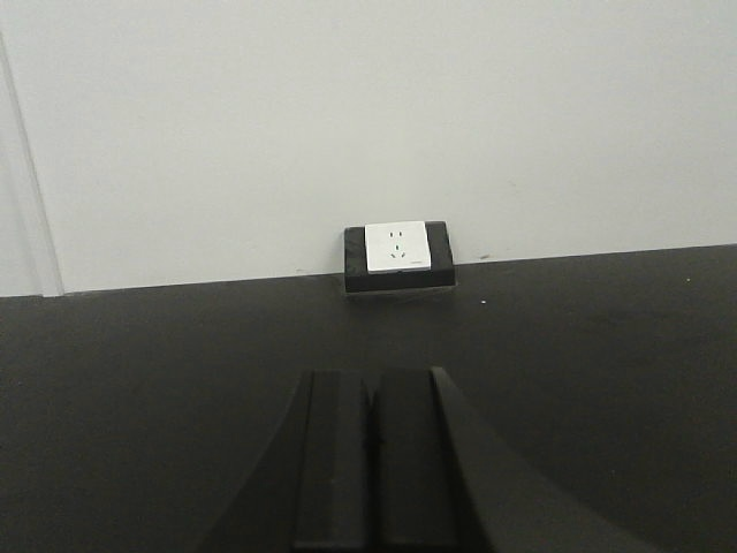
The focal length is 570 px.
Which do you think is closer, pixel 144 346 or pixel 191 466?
pixel 191 466

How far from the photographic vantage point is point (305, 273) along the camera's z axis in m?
0.849

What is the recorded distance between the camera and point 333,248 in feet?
2.748

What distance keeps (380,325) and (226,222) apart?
1.011 feet

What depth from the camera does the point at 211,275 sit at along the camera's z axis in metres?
0.849

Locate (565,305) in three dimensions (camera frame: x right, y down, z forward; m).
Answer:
(0.231, 0.056, 0.667)

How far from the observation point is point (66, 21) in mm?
747

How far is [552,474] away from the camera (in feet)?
1.284

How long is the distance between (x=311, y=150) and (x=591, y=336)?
0.439 metres

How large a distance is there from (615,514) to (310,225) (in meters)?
0.569

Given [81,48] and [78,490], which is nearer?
[78,490]

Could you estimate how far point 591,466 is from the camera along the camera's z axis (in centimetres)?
39.6

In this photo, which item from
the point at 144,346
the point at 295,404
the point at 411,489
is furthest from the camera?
the point at 144,346

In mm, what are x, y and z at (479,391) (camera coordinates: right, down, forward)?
(98, 117, 500)

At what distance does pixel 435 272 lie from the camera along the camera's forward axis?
2.462ft

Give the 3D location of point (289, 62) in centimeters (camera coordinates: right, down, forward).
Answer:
(-10.5, -26.0, 76.3)

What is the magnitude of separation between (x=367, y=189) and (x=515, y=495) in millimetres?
750

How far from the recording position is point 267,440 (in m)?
0.454

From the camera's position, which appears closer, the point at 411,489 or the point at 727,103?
the point at 411,489

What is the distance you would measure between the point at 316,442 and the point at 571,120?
2.569 feet

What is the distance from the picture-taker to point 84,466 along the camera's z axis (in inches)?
17.42

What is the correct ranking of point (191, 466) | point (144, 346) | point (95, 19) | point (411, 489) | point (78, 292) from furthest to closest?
point (78, 292)
point (95, 19)
point (144, 346)
point (191, 466)
point (411, 489)

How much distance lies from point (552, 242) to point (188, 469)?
0.602 meters
